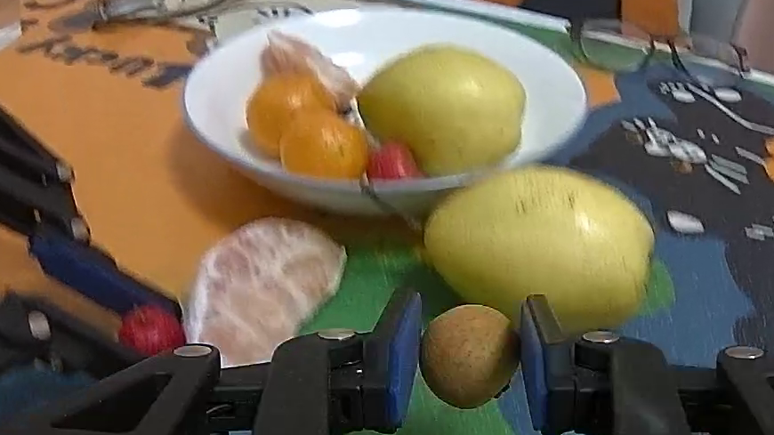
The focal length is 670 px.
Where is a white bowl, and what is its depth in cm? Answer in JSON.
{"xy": [358, 39], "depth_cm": 40.9}
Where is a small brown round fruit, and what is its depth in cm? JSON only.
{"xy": [467, 344], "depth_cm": 12.9}
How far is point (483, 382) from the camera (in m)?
0.127
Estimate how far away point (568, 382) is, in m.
0.098
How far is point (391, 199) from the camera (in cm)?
25.6
